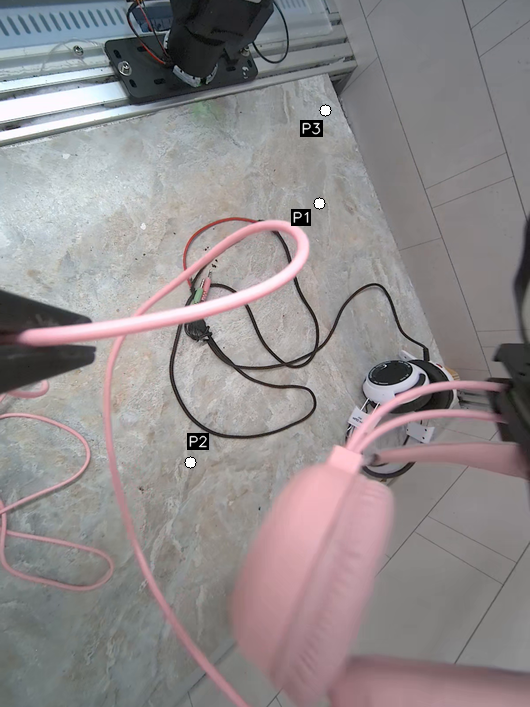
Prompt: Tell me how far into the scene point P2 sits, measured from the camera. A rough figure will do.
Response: 42 cm

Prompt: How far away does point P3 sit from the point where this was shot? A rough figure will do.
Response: 51 cm

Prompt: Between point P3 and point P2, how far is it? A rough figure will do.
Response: 62 cm

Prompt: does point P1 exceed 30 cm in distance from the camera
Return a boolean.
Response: true

